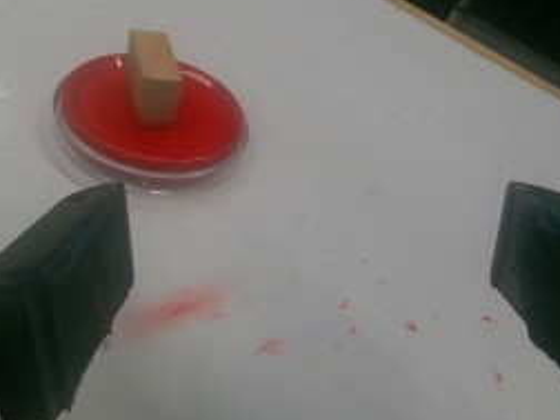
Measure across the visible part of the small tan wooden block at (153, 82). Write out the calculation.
Real size ≈ 3.9 cm
Opposite edges: (153, 32), (153, 127)
Apparent size = 127 - 32 = 95 px
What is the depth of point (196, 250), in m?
0.18
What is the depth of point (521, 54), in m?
1.55
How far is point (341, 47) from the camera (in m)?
0.34
